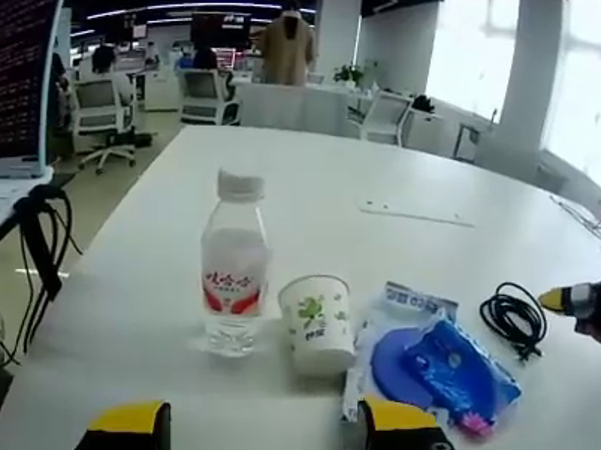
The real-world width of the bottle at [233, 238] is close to 4.8 cm.
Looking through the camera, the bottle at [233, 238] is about 21.4 cm away.
